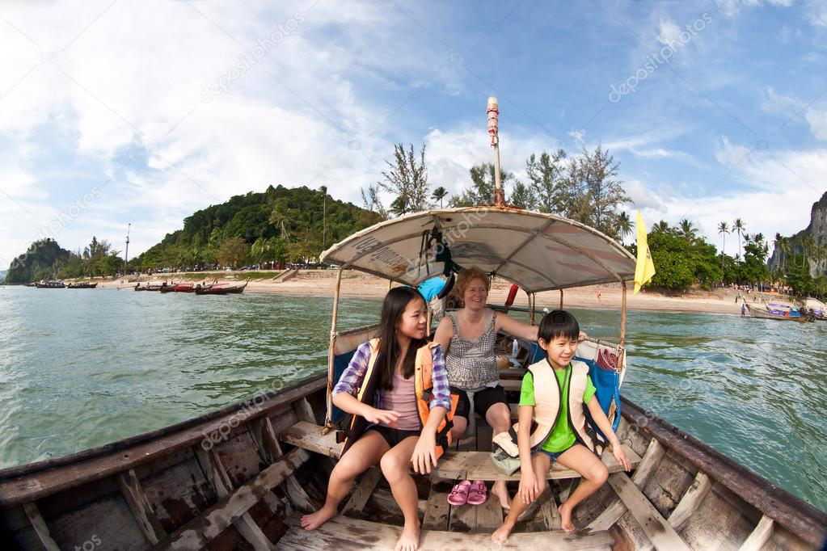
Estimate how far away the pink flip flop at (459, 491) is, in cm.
296.3
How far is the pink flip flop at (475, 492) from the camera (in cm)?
299.2
